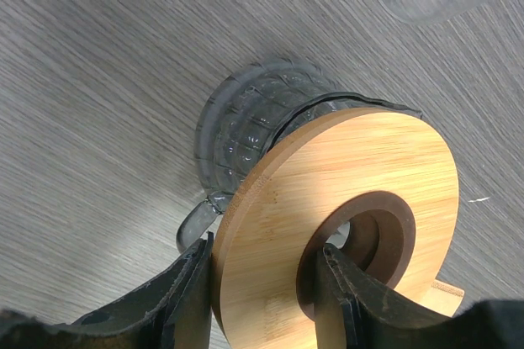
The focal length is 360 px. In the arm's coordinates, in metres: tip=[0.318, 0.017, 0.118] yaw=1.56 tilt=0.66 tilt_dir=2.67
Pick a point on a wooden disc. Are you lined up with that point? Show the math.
Wooden disc: pixel (365, 150)
Spot straight below the gripper: (264, 247)
Gap right in the picture ≈ 0.031 m
Gap up in the picture ≈ 0.041 m
Picture right, in the arm's axes = (cos(yaw), sin(yaw)) = (cos(1.56), sin(1.56)) = (0.011, 1.000)
Picture up, in the arm's axes = (-sin(yaw), cos(yaw)) = (-1.000, 0.011)
Move = gap right · picture right + gap up · picture up = 0.031 · (0.011, 1.000) + 0.041 · (-1.000, 0.011) = (-0.041, 0.031) m
New position = tip + move = (0.318, 0.017) + (-0.041, 0.031) = (0.277, 0.048) m
Length of the move = √((-0.041)² + 0.031²) = 0.051 m
Lined up (within 0.02 m)? 0.051 ≥ 0.02, so no
